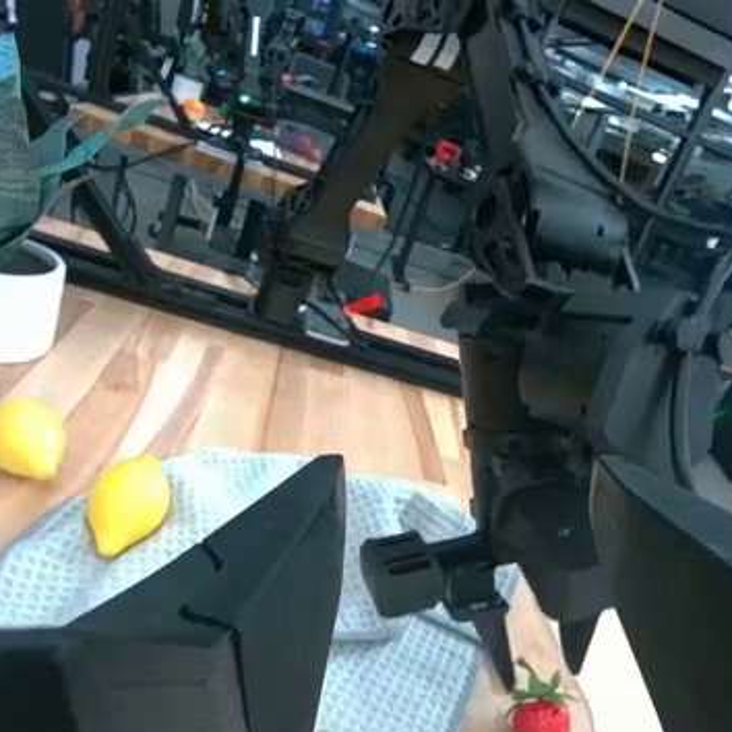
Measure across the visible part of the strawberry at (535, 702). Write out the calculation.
Actual size ~ 2.9 cm
Edge pixels: (515, 702), (567, 702)
Apparent size = 567 - 515 = 52 px
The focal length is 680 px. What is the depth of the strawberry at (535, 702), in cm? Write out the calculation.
Distance = focal length * actual size / apparent size = 680 * 2.9 / 52 = 37.9 cm
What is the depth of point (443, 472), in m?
0.623
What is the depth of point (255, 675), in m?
0.062
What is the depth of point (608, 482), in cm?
10.0
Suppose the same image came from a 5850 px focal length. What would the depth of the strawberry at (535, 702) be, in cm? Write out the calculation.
Distance = focal length * actual size / apparent size = 5850 * 2.9 / 52 = 326.2 cm
